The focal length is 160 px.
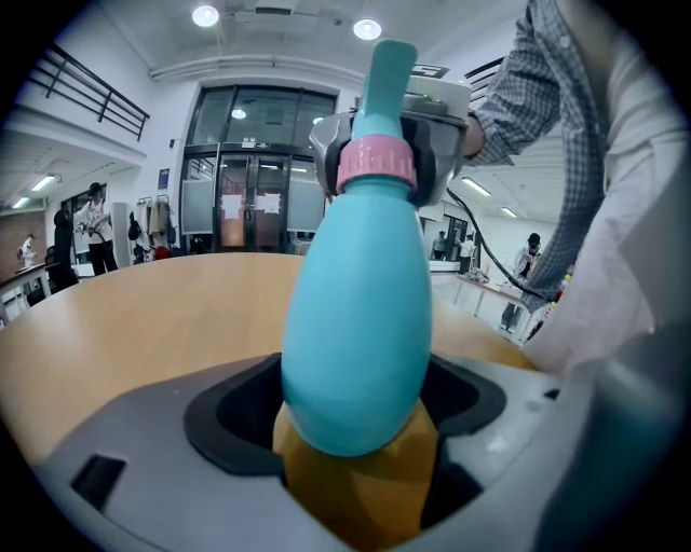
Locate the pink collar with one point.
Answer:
(374, 166)

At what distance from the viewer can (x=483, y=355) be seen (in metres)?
0.158
